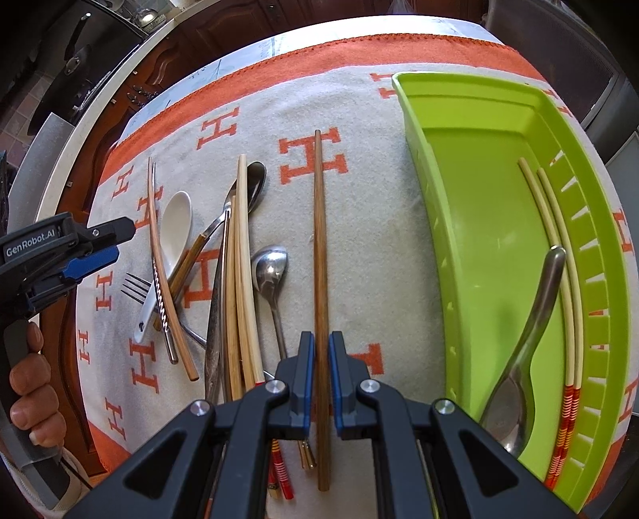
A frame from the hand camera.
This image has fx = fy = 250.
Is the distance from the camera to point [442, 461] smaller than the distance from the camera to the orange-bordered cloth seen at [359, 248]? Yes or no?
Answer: Yes.
